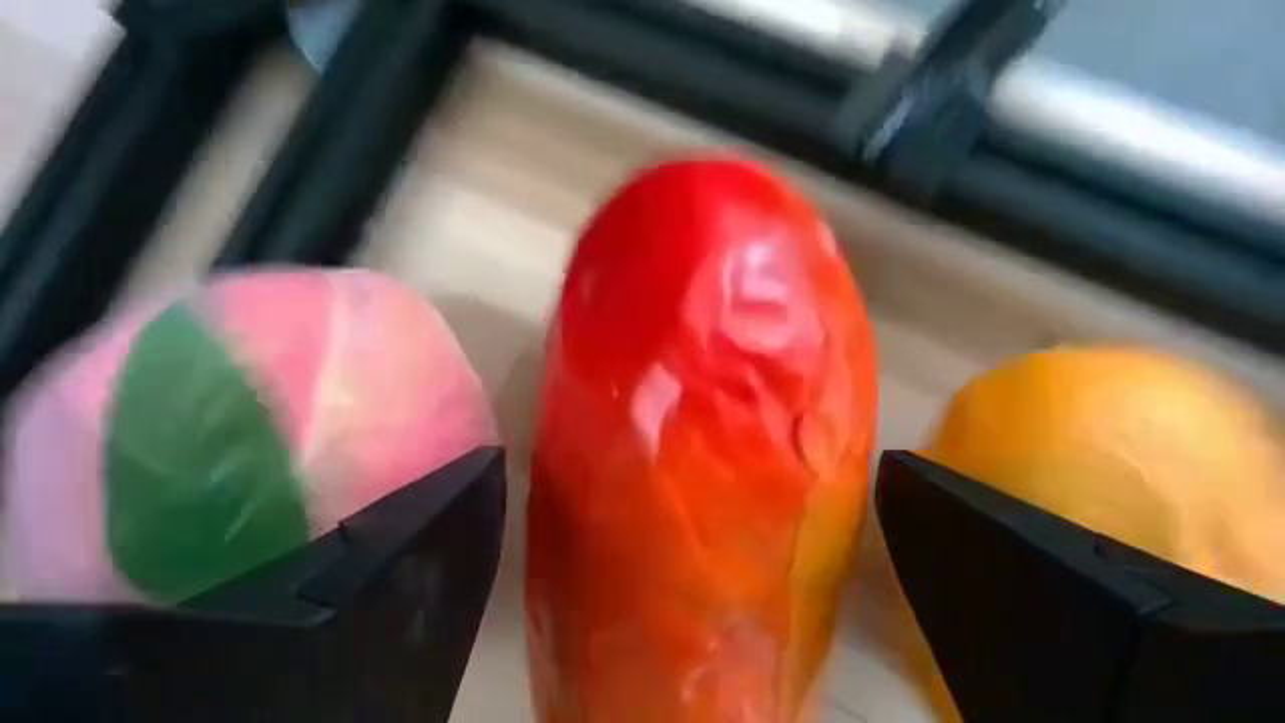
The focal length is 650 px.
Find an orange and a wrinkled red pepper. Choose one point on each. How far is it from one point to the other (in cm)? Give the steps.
Orange: pixel (1161, 434), depth ≈ 11.2 cm
Wrinkled red pepper: pixel (707, 428), depth ≈ 9.8 cm
Offset across the image ≈ 8.1 cm
Depth offset = 11.2 − 9.8 = 1.4 cm
Straight-line distance = √(offset across the image² + depth offset²) = √(8.1² + 1.4²) = 8.2 cm
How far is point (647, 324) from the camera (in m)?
0.10
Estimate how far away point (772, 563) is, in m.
0.10
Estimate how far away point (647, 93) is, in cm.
15.0
